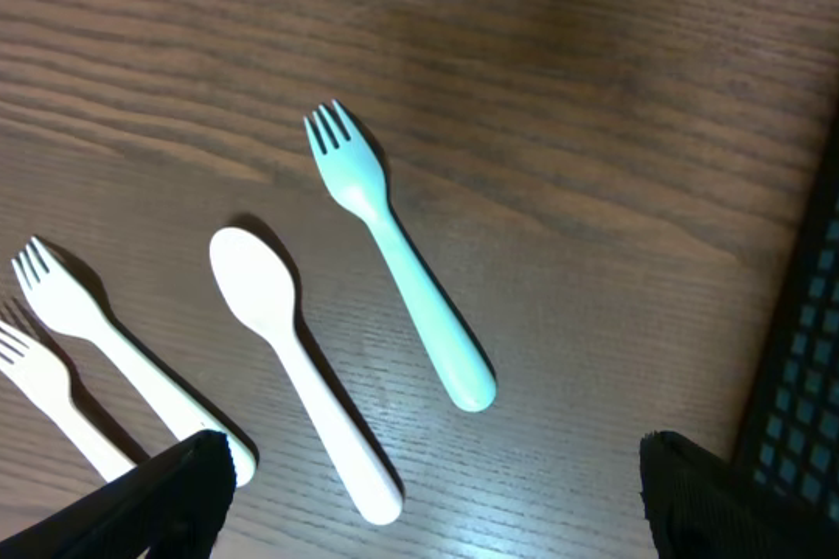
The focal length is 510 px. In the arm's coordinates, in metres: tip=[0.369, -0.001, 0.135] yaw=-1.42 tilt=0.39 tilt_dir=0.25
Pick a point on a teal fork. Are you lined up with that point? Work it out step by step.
Teal fork: at (403, 256)
Spot straight below the gripper: (439, 334)
Error right in the picture ≈ -0.018 m
Error up in the picture ≈ 0.036 m
Picture right, in the arm's axes = (cos(yaw), sin(yaw)) = (cos(-1.42), sin(-1.42)) = (0.150, -0.989)
Picture up, in the arm's axes = (-sin(yaw), cos(yaw)) = (0.989, 0.150)
Move = error right × picture right + error up × picture up = -0.018 × (0.150, -0.989) + 0.036 × (0.989, 0.150) = (0.033, 0.023) m
Target = tip + move = (0.369, -0.001) + (0.033, 0.023) = (0.402, 0.022) m
Distance to move = √(0.033² + 0.023²) = 0.040 m
Lined up (within 0.02 m)? 0.040 ≥ 0.02, so no
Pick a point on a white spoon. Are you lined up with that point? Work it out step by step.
White spoon: at (300, 365)
Spot straight below the gripper: (439, 334)
Error right in the picture ≈ -0.066 m
Error up in the picture ≈ -0.016 m
Picture right, in the arm's axes = (cos(yaw), sin(yaw)) = (cos(-1.42), sin(-1.42)) = (0.150, -0.989)
Picture up, in the arm's axes = (-sin(yaw), cos(yaw)) = (0.989, 0.150)
Move = error right × picture right + error up × picture up = -0.066 × (0.150, -0.989) + (-0.016) × (0.989, 0.150) = (-0.026, 0.063) m
Target = tip + move = (0.369, -0.001) + (-0.026, 0.063) = (0.343, 0.062) m
Distance to move = √((-0.026)² + 0.063²) = 0.068 m
Lined up (within 0.02 m)? 0.068 ≥ 0.02, so no
